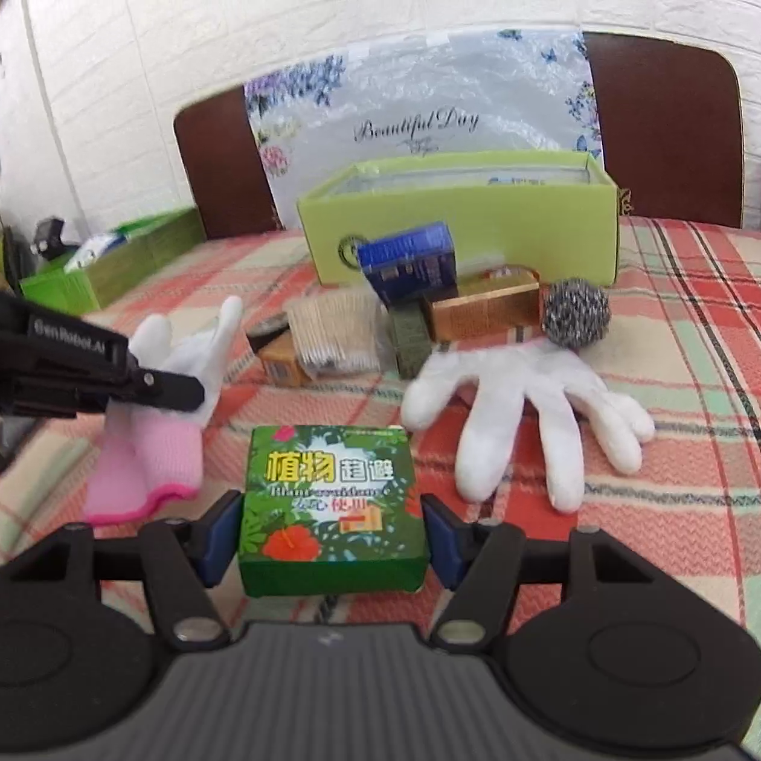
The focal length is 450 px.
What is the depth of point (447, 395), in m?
0.222
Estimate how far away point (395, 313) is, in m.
0.300
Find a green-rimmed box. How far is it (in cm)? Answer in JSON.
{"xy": [333, 513], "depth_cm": 12.4}
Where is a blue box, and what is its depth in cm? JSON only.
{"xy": [403, 266], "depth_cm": 25.4}
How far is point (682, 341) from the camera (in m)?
0.237
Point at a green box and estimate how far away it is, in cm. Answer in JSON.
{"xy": [547, 214], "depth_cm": 29.8}
